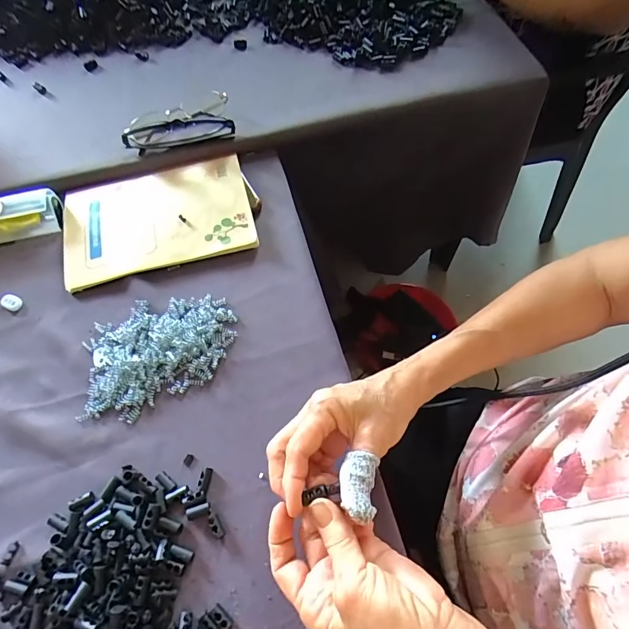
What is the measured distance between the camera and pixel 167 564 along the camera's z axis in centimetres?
30.0

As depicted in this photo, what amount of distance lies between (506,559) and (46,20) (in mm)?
880

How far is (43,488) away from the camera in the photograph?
1.099 feet

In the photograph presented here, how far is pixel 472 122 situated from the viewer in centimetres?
52.3

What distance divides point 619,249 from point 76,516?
19.49 inches

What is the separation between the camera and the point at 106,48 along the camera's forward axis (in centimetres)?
59.0

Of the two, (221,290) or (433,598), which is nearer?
(433,598)

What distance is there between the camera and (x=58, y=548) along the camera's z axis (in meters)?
0.311

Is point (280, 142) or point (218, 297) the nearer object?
point (218, 297)

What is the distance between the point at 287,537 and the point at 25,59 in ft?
2.442

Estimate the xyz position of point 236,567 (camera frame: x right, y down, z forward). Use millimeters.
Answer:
(-60, 195, 304)

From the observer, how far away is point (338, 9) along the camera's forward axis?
565mm

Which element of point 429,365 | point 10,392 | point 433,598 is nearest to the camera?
point 433,598

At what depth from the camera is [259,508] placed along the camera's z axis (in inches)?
12.64

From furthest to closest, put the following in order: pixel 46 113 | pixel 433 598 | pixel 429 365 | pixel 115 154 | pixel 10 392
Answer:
pixel 46 113
pixel 115 154
pixel 10 392
pixel 429 365
pixel 433 598

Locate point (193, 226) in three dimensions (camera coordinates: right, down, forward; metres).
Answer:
(-0.135, -0.097, 0.439)

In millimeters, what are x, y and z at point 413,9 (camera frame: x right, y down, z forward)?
(141, -433, 560)

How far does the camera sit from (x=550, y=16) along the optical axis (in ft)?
1.758

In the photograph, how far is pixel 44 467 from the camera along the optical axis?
1.123ft

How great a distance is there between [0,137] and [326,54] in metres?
0.454

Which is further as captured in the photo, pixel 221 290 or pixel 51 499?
pixel 221 290

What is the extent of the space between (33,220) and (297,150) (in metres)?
0.328

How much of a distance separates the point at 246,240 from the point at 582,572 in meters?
0.388
